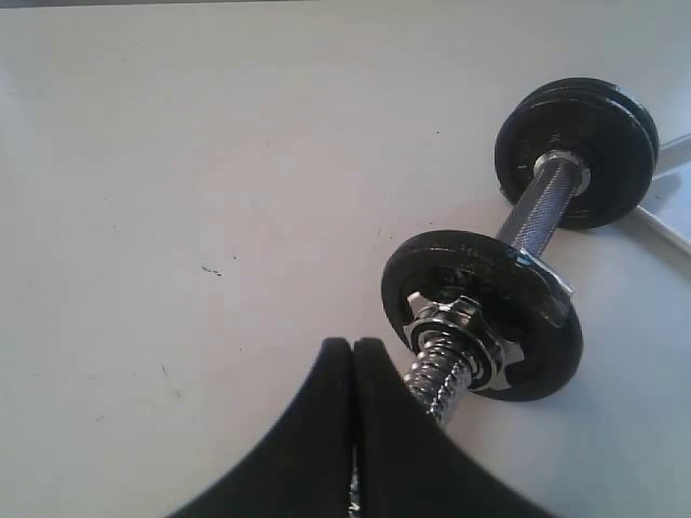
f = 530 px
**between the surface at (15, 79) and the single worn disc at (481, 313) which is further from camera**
the surface at (15, 79)

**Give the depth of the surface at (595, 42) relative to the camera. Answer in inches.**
approx. 23.9 in

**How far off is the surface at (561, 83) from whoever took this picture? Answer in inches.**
approx. 12.8 in

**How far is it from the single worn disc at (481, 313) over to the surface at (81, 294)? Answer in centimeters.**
approx. 22.1 cm

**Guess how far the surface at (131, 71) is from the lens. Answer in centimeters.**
approx. 52.6 cm

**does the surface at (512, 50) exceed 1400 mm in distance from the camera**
nope

